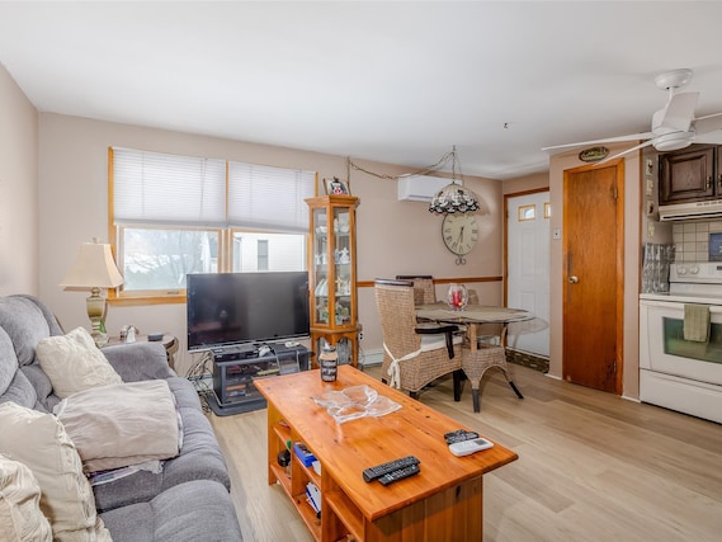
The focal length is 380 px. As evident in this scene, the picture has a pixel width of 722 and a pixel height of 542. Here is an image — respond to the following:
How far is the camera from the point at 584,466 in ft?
7.70

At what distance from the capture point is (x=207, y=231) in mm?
3512

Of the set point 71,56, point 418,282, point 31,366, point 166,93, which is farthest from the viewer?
point 418,282

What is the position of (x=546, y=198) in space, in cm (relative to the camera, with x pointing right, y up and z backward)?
(237, 93, -496)

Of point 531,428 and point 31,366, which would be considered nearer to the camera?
point 31,366

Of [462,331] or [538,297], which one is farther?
[538,297]

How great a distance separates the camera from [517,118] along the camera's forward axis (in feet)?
10.4

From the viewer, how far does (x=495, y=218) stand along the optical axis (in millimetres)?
5481

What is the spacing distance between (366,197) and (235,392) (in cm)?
251

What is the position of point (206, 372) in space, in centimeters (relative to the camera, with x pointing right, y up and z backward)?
(-145, -95, -352)

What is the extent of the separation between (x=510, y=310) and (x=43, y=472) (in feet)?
11.3

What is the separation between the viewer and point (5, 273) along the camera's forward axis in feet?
7.31

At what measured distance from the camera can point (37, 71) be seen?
7.50 feet

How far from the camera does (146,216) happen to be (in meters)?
3.20

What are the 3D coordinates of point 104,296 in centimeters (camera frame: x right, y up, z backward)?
(-205, -20, -298)

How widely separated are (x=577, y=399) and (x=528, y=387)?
0.43 m

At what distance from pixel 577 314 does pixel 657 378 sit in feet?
2.71

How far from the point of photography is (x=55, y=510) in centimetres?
94

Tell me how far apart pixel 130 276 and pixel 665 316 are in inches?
179

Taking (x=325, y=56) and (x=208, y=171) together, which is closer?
(x=325, y=56)

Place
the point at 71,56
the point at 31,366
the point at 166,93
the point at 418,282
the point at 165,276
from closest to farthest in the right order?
the point at 31,366, the point at 71,56, the point at 166,93, the point at 165,276, the point at 418,282

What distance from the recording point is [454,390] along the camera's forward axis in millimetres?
3411

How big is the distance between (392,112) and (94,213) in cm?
255
